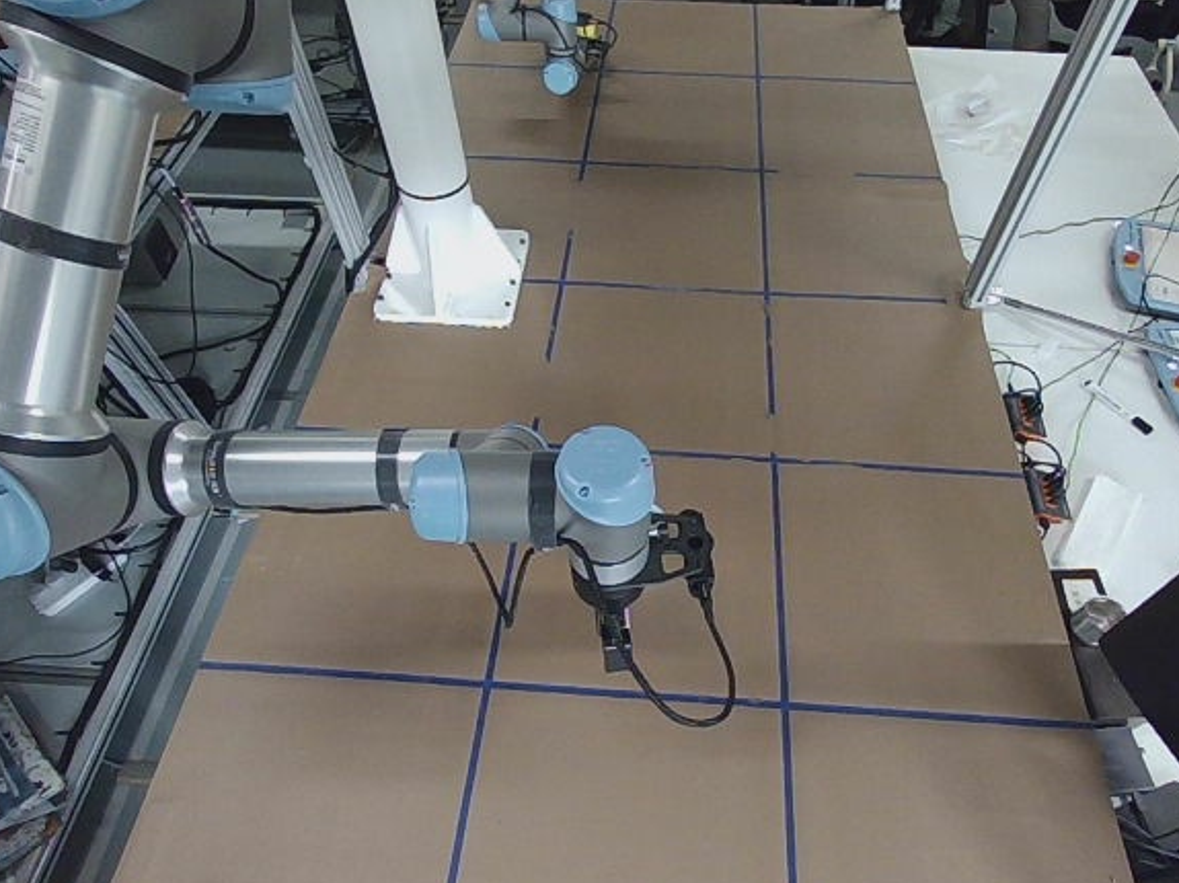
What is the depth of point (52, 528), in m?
0.596
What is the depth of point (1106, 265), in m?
1.656
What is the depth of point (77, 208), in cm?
55.2
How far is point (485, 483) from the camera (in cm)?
59.3
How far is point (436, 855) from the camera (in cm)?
90.6
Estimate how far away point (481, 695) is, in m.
1.015
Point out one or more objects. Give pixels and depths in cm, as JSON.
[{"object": "clear plastic bags", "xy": [974, 122], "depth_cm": 195.3}, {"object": "aluminium frame post", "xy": [1101, 25], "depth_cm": 101.5}, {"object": "silver metal cylinder", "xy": [1089, 623], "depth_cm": 108.0}]
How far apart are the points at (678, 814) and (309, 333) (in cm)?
218.6
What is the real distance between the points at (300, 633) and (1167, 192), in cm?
208.5
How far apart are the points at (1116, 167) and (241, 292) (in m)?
2.575
